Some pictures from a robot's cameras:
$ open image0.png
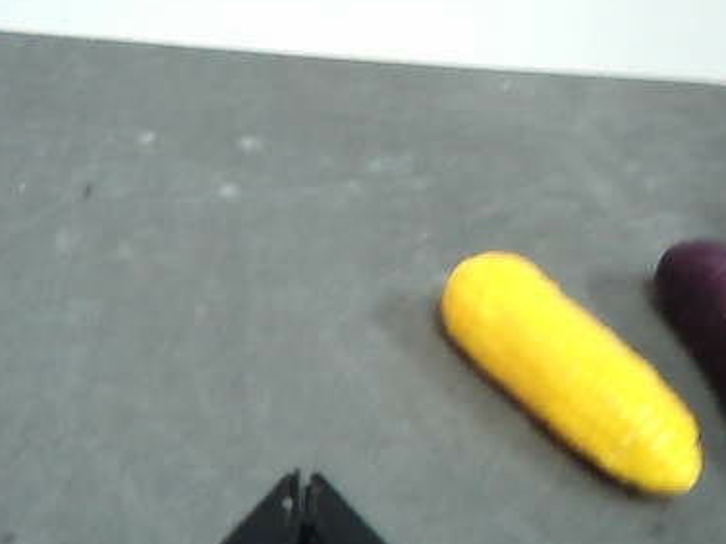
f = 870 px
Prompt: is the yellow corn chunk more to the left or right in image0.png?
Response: Right.

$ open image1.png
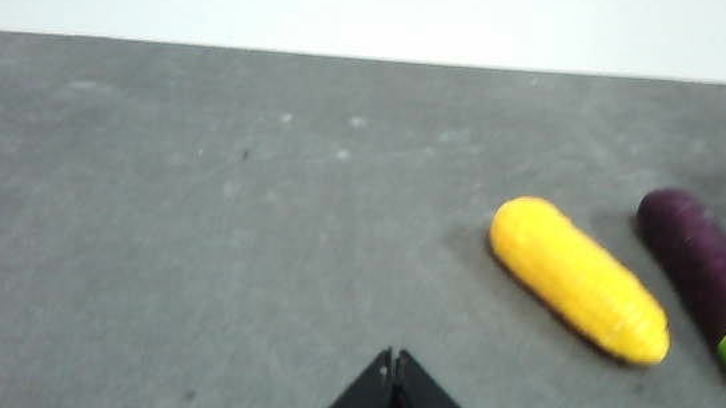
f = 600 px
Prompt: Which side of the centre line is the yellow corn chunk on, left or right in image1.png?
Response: Right.

